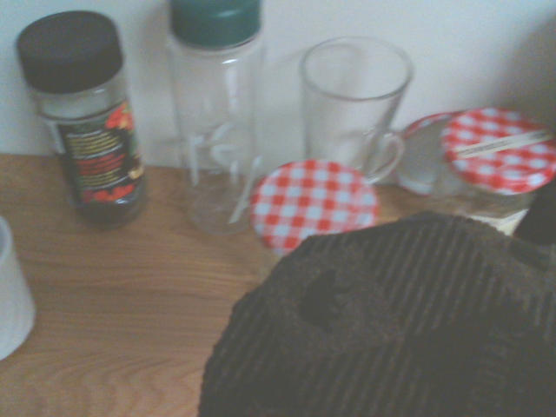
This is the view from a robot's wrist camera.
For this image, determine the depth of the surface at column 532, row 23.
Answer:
approximately 37.8 cm
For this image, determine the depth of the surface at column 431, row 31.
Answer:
approximately 38.5 cm
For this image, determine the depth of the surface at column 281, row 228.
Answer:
approximately 31.5 cm
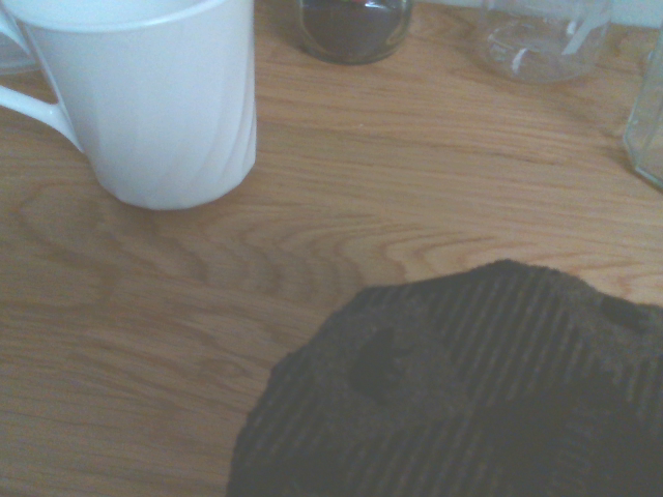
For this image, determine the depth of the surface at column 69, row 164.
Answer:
approximately 27.2 cm
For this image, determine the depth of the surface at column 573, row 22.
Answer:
approximately 28.5 cm
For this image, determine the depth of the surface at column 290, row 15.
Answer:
approximately 35.6 cm
